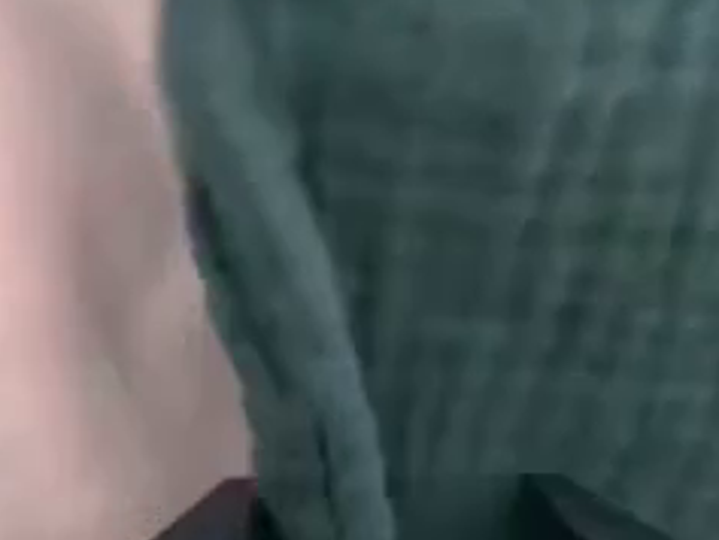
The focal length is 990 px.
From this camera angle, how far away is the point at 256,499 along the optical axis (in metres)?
0.095

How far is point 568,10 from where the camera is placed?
0.100 metres

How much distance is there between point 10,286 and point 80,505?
0.024m

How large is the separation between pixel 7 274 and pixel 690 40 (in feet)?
0.240

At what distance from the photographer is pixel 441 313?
103 mm

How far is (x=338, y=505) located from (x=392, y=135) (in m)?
0.036

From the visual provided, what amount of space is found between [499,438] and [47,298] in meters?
0.051

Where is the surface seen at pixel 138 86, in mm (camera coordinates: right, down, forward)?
(-25, -20, 110)

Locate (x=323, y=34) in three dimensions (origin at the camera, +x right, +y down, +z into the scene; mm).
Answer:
(-4, -21, 93)

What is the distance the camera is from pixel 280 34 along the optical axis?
9.2 centimetres

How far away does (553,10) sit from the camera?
0.099 m

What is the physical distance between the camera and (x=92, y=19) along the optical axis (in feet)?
0.357

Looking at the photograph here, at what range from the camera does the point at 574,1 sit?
0.327 feet

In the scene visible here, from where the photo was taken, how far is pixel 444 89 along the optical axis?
0.098 metres

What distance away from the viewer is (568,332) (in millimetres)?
108

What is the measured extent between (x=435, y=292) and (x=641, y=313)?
25mm

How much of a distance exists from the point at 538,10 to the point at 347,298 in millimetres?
33

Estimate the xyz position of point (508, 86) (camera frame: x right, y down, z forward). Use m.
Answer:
(0.014, -0.018, 0.100)
